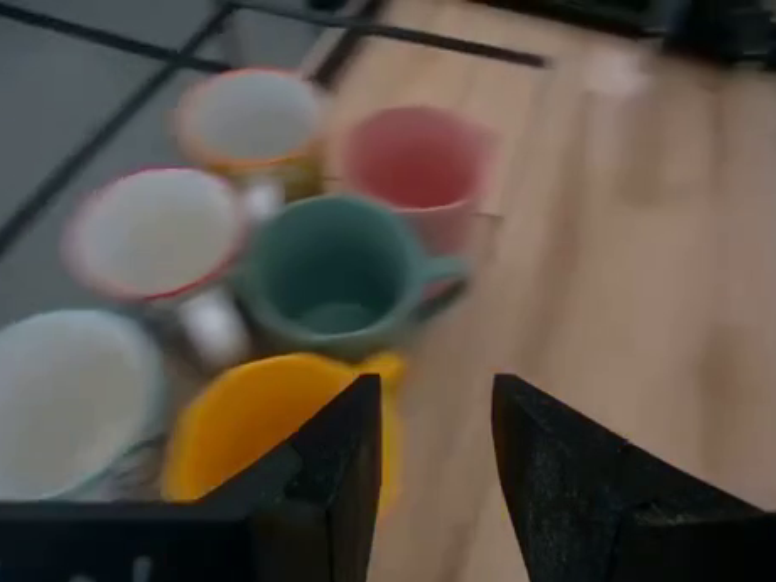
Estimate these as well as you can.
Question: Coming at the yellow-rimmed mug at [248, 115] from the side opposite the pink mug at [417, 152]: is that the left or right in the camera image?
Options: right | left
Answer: left

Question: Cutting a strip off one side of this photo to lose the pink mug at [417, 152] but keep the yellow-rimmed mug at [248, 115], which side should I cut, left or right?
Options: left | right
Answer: right

